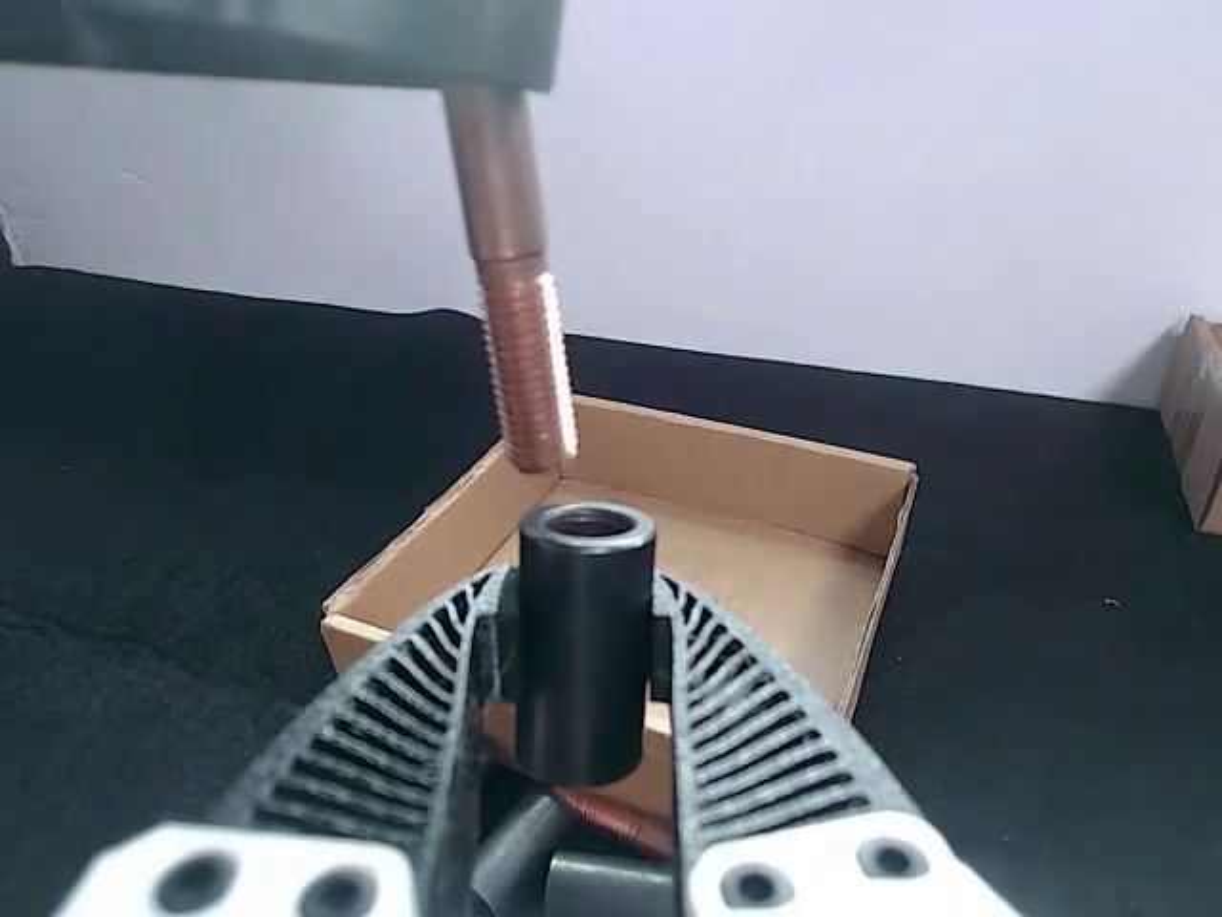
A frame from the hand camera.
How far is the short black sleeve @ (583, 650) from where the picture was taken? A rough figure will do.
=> The short black sleeve @ (583, 650) has a depth from the camera of 12 cm.
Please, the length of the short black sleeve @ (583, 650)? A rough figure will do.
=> Measured end to end, the short black sleeve @ (583, 650) is approximately 4 cm.
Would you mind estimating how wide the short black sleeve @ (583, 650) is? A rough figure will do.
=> Side to side, the width of the short black sleeve @ (583, 650) is about 2 cm.
